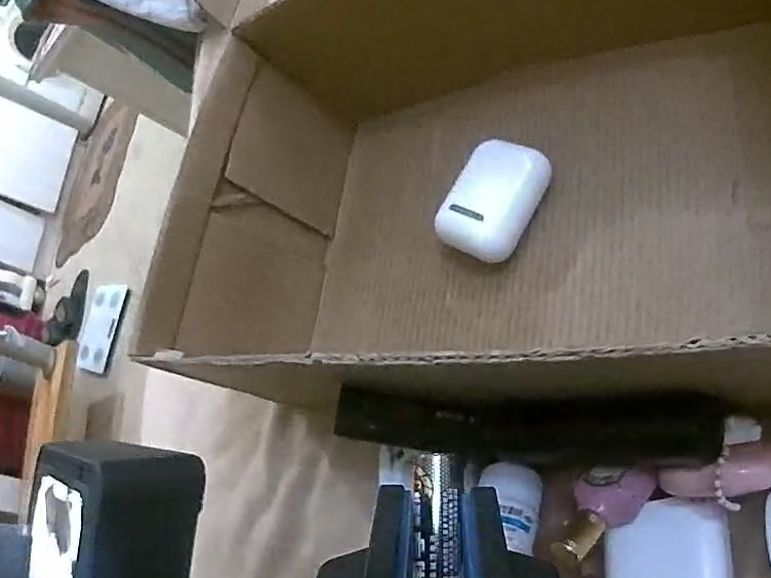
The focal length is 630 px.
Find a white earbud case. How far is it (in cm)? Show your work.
Location: (492, 201)
Opposite edges: (464, 253), (520, 144)
Size in pixels = sqrt((520 - 464)^2 + (253 - 144)^2) = 123 px
Real size ≈ 5.4 cm
Distance from the camera = focal length * real size / size in pixels = 630 * 5.4 / 123 = 27.7 cm
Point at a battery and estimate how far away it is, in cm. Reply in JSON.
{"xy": [439, 565], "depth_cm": 10.9}
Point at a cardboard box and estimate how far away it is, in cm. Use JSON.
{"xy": [546, 355], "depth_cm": 13.8}
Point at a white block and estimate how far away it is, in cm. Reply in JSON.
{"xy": [672, 565], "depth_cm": 17.6}
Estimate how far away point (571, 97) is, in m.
0.275
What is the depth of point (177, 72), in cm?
59.7
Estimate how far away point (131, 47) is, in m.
0.550
